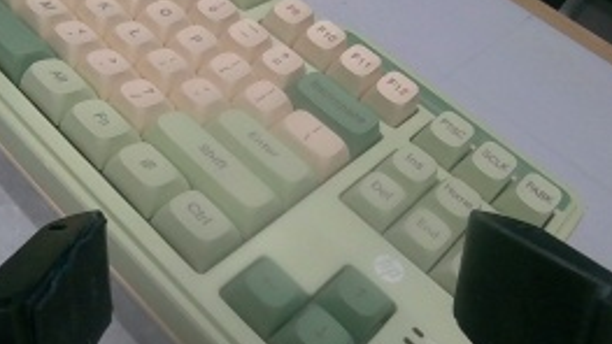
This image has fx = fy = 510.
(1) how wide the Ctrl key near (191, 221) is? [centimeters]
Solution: 2.3
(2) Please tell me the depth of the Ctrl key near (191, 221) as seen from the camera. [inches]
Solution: 5.8
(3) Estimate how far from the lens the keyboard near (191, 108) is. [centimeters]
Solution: 17.6
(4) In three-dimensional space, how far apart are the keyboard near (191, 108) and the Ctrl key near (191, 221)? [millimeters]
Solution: 49
